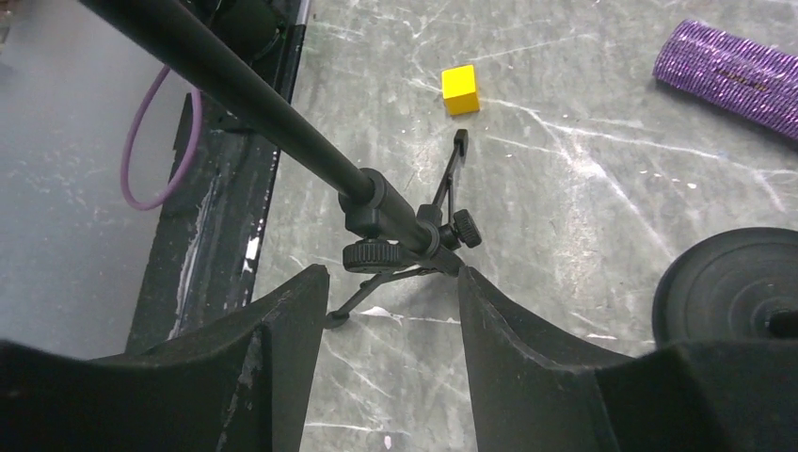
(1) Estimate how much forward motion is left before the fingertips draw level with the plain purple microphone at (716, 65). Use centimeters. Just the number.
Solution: 15.2
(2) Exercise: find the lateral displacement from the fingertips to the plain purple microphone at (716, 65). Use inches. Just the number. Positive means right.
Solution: +7.7
